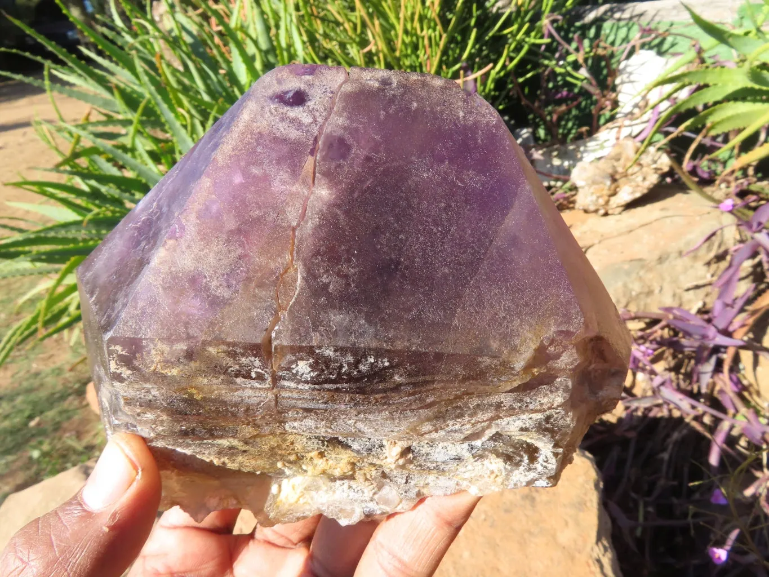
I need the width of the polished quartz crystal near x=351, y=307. 14.0 cm
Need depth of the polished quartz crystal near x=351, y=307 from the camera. 19.3 cm
